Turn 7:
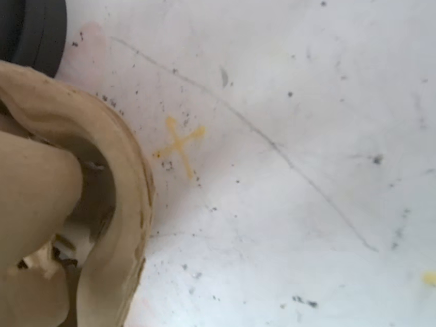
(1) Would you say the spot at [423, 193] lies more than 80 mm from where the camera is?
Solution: Yes.
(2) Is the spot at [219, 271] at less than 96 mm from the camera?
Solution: No.
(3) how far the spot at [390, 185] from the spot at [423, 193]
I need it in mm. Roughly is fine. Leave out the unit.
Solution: 9
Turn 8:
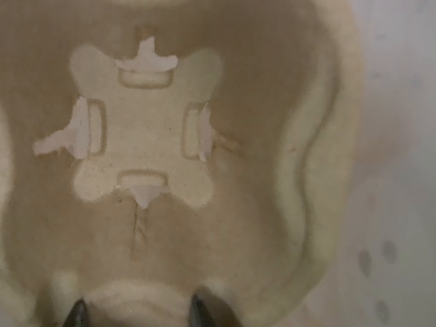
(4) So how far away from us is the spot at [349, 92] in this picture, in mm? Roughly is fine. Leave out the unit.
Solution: 76
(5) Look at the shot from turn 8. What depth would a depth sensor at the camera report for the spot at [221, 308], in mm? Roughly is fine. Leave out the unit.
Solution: 86
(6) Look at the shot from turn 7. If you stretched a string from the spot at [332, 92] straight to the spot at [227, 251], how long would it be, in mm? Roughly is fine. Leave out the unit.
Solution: 69
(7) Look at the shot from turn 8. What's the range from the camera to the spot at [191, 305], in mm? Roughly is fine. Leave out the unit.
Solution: 91
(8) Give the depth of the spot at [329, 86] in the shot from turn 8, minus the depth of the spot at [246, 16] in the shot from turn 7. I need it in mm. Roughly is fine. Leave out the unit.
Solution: -65
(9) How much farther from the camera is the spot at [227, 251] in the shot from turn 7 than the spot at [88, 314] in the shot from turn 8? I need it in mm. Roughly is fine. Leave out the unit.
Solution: 67
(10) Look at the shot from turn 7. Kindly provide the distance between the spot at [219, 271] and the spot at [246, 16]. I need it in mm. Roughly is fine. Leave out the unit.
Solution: 97
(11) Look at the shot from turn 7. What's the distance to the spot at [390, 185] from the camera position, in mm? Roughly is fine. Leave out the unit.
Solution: 135
